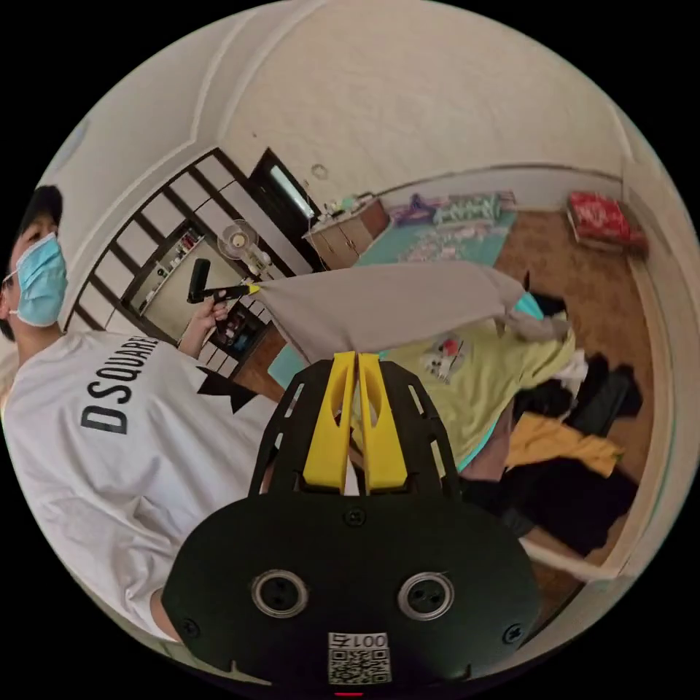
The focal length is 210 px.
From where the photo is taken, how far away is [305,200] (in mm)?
2404

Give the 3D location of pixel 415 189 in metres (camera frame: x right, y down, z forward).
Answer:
(0.605, -1.588, 1.508)

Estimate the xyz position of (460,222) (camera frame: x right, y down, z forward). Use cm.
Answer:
(83.4, -103.4, 125.5)

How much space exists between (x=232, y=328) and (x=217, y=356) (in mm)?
537

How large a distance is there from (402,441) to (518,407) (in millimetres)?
697

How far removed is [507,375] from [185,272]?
403.0 cm

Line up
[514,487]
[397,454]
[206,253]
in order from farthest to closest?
[206,253] > [514,487] > [397,454]

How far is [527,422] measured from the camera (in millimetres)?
504

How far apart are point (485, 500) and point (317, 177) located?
3.108m

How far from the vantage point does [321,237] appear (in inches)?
90.85

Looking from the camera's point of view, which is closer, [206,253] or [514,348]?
[514,348]

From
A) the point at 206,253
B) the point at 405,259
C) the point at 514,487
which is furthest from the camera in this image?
the point at 206,253

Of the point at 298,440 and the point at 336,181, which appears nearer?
the point at 298,440

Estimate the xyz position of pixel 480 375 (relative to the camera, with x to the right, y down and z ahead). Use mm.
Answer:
(407, 56, 575)

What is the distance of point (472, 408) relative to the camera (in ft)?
1.804

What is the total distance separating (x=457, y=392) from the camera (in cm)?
59.6

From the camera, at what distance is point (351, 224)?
1876mm

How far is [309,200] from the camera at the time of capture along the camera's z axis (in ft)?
7.762

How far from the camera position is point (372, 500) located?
0.159 feet

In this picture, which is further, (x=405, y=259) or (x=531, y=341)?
(x=405, y=259)

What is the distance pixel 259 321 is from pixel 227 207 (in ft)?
6.667

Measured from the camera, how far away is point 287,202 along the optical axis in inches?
104.08

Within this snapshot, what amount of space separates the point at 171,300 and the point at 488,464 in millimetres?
4090
